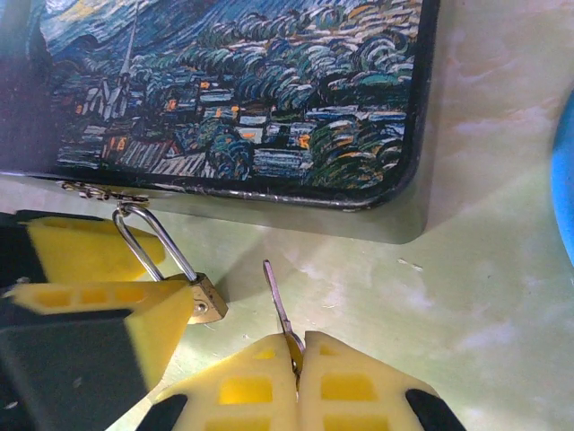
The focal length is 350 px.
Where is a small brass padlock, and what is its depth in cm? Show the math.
Pixel: (210, 307)
Edges: (119, 204), (215, 320)
Size in the image = √((215 − 119)² + (320 − 204)²) = 151 px
Physical size ≈ 7.4 cm
Distance = focal length × physical size / size in the image = 350 × 7.4 / 151 = 17.2 cm
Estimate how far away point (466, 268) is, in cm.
14.5
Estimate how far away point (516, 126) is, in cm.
14.7
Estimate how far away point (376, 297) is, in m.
0.157
